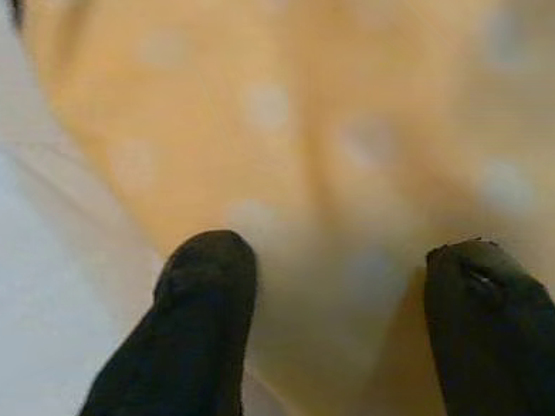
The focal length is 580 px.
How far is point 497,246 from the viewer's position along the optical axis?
0.303 ft

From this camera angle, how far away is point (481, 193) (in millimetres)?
101

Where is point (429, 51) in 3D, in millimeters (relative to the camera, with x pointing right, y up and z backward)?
(27, 27, -102)

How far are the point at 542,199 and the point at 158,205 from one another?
0.237 ft

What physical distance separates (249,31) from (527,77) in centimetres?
5.1

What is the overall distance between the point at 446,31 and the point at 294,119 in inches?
1.20

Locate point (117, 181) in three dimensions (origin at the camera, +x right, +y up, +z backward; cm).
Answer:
(-3.3, 0.5, -12.2)

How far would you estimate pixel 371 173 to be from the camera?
10.2 centimetres

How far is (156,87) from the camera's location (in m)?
0.114

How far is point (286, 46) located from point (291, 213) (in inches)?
1.20

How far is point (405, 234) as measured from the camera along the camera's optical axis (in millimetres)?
102

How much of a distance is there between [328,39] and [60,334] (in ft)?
0.294

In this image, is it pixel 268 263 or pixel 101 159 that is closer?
pixel 268 263

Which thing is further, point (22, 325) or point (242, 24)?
point (22, 325)

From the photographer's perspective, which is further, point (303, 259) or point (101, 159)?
point (101, 159)

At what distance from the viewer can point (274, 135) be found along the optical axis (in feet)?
0.346

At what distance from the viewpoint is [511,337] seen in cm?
6.8

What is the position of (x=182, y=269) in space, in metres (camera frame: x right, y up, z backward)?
(-0.014, -0.009, -0.085)

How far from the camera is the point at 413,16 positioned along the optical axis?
0.335 ft

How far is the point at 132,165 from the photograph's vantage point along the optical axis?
11.7 centimetres

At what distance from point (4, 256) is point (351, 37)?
0.099 m
